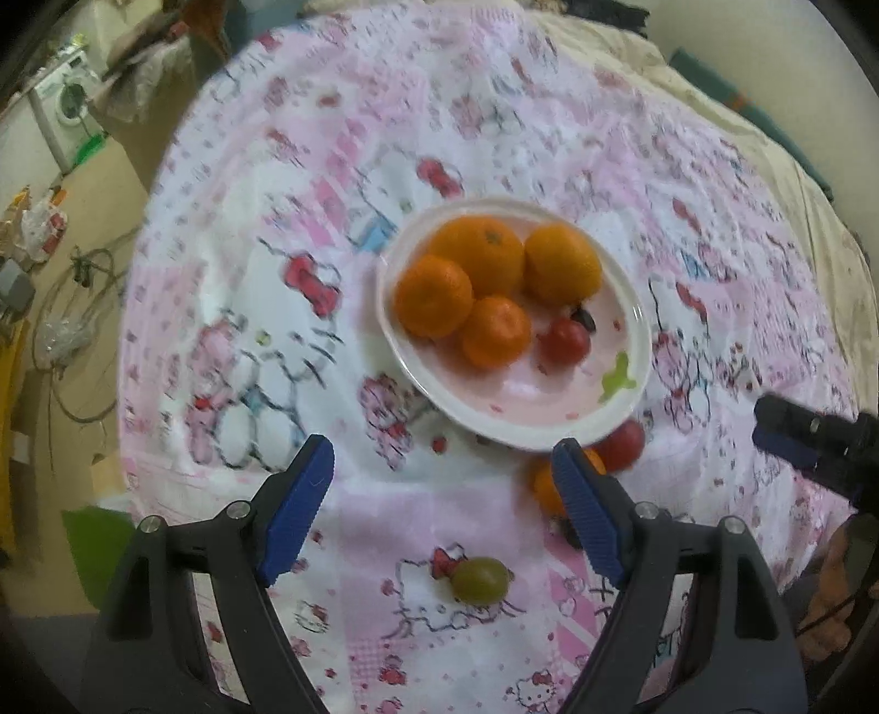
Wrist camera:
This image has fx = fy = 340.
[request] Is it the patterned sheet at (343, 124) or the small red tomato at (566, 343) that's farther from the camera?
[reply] The patterned sheet.
